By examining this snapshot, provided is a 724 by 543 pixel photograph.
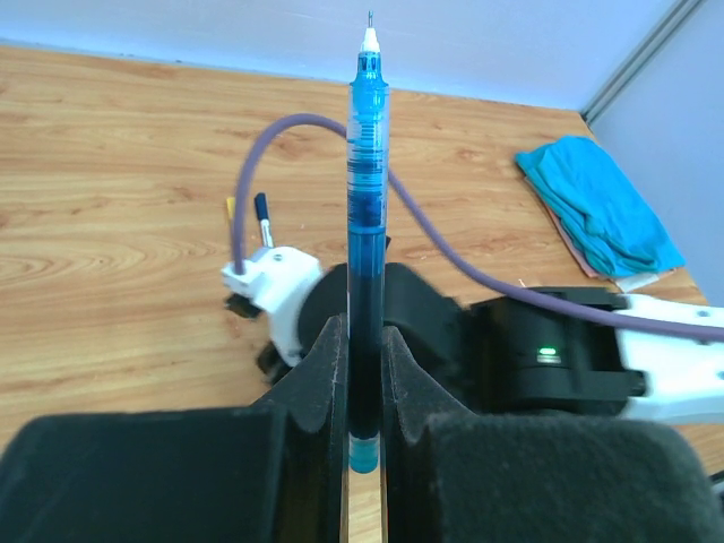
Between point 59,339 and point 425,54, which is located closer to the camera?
point 59,339

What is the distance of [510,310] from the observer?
242 mm

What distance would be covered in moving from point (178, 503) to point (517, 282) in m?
0.640

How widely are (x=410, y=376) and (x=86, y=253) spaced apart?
46.7cm

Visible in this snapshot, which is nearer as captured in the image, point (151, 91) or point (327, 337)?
point (327, 337)

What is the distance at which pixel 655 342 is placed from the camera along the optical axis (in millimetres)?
216

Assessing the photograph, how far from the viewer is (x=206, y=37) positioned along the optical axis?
25.20 inches

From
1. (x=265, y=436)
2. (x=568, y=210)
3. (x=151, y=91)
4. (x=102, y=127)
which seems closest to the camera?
(x=265, y=436)

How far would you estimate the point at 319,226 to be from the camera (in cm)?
56.7

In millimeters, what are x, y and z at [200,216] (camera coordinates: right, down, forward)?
(-198, -69, 518)

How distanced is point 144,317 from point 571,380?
392mm

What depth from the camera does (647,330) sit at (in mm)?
216

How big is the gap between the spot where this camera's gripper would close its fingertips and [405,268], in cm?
8.4

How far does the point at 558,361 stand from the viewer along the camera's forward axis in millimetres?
218

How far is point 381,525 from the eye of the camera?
0.245 feet

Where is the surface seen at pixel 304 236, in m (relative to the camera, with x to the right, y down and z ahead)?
(-0.080, -0.048, 0.551)

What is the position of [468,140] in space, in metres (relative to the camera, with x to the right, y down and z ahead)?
(0.176, -0.237, 0.775)

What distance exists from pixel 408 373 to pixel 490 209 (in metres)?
0.636

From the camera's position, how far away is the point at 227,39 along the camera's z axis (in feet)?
2.133

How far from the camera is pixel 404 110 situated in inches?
29.94

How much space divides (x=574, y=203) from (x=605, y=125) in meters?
0.392

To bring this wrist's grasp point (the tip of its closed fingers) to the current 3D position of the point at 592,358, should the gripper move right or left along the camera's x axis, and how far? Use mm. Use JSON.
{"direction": "right", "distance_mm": 113}

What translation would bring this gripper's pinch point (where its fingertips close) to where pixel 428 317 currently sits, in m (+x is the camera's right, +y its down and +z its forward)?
(0.031, 0.003, 0.080)

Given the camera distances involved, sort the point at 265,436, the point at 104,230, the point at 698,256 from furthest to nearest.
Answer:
the point at 698,256 → the point at 104,230 → the point at 265,436

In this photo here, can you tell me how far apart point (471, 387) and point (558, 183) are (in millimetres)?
589

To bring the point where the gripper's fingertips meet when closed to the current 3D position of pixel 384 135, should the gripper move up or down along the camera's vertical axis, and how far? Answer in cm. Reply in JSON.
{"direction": "up", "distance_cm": 5.0}

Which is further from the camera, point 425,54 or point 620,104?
point 620,104
